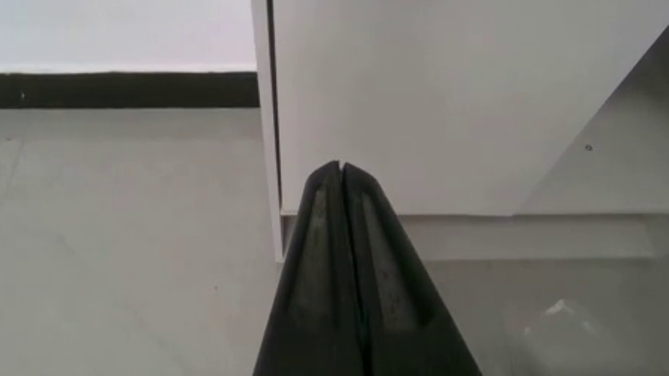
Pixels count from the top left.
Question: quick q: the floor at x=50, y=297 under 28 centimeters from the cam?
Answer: no

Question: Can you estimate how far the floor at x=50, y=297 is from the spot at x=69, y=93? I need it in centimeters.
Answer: about 26.5 centimeters

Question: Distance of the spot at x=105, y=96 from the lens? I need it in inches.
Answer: about 24.4 inches

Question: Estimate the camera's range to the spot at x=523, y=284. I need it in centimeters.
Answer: about 56.9 centimeters

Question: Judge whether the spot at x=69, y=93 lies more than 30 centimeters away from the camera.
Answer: yes

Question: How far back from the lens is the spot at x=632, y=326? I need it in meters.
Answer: about 0.556 meters

